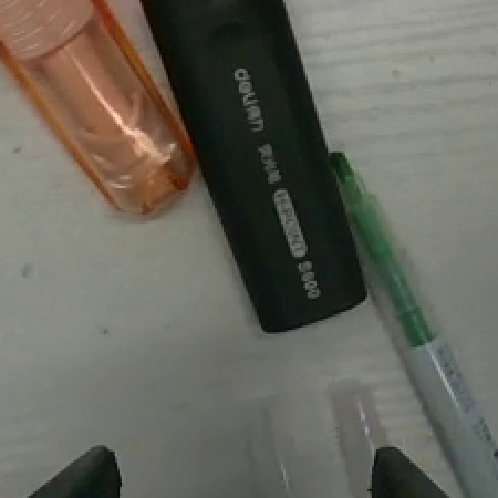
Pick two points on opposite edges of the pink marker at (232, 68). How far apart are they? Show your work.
Actual size ≈ 2.6 cm
Edge pixels: (173, 88), (295, 47)
Size in pixels = sqrt((295 - 173)^2 + (88 - 47)^2) = 129 px
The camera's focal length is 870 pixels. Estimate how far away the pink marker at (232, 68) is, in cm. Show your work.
Distance = focal length * actual size / size in pixels = 870 * 2.6 / 129 = 17.5 cm
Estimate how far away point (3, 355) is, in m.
0.19
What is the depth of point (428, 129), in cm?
18.9
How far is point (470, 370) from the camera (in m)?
0.20
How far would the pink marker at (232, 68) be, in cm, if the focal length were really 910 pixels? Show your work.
Distance = focal length * actual size / size in pixels = 910 * 2.6 / 129 = 18.3 cm
